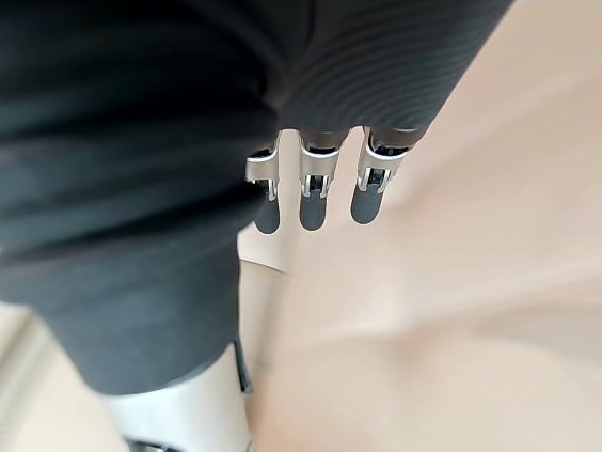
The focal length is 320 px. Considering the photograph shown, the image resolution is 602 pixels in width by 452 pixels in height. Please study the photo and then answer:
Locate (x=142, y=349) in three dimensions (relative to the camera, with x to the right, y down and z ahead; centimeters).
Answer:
(-3.1, 2.4, 6.0)

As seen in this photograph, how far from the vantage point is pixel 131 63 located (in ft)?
0.138

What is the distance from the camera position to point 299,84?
67mm

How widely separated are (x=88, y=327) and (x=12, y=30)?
4.6cm

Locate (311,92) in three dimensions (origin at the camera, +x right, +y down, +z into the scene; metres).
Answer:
(0.002, -0.027, 0.069)

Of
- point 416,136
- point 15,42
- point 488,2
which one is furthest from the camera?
point 416,136

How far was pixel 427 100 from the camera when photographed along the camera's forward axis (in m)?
0.079

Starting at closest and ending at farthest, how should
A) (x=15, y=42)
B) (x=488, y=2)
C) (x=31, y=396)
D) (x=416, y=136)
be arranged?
(x=15, y=42)
(x=488, y=2)
(x=416, y=136)
(x=31, y=396)

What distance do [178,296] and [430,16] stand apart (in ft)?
0.210

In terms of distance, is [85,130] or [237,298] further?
[237,298]

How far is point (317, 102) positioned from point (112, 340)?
0.209 feet

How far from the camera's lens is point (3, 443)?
43.6 centimetres

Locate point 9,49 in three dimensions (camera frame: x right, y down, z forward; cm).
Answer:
(-3.3, -2.0, 3.6)

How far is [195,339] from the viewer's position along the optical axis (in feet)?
0.207

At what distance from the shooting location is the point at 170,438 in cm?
6.8

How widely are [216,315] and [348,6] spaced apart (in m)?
0.059

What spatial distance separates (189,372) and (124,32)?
5.9cm

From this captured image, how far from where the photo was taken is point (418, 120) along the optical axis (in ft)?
0.288

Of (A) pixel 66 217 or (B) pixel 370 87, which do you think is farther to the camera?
(B) pixel 370 87

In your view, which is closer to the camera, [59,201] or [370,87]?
[59,201]

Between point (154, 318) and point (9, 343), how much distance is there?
25.48 inches

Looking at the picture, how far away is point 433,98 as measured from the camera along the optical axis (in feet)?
0.260

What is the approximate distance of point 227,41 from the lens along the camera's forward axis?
49 mm
